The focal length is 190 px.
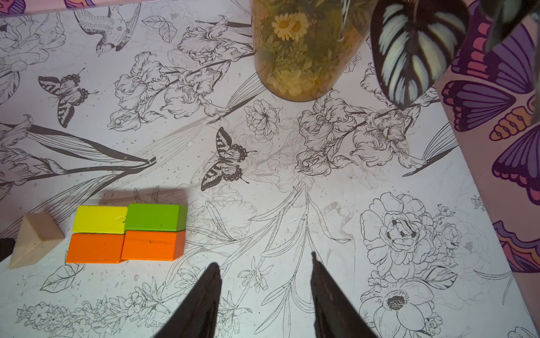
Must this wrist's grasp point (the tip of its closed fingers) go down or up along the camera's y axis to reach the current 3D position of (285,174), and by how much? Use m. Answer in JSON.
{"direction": "up", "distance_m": 0.039}

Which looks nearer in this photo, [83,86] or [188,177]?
[188,177]

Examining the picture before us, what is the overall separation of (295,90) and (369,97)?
13.1cm

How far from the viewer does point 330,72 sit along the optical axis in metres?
0.25

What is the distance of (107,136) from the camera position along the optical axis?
0.917 ft

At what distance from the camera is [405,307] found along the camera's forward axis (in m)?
0.24

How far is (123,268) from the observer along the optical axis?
0.24 metres

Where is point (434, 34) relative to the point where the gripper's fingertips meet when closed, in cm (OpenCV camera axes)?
(10.8, -12.9, 2.6)

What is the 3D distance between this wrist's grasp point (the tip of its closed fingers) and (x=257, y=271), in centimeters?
17.0

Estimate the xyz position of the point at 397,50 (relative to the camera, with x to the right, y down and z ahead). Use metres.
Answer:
(0.086, -0.070, 0.123)

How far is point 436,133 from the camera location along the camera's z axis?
11.77 inches

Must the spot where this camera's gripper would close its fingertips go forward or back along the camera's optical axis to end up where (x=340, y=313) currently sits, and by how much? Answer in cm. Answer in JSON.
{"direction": "back", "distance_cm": 3.2}

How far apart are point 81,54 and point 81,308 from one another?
1.149 ft

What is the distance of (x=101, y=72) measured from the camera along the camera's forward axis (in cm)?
30.3

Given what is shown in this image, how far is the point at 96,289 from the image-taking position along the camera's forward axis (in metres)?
0.23

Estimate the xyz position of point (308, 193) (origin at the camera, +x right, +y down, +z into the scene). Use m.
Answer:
(0.061, 0.037, 0.271)

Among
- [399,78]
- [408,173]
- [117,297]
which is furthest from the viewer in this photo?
[408,173]

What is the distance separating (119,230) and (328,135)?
30.1cm

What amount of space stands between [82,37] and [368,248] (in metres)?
0.55

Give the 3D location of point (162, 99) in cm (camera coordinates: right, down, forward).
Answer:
(-16.2, -9.6, 29.6)

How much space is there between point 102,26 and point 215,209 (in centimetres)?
35.6

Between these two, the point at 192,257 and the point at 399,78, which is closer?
the point at 399,78

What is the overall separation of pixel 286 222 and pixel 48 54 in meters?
0.46

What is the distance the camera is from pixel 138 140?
0.917 feet

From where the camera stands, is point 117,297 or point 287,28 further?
point 117,297

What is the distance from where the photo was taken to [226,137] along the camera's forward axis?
28.6 cm

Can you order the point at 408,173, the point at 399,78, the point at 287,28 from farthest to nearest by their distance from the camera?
the point at 408,173, the point at 287,28, the point at 399,78
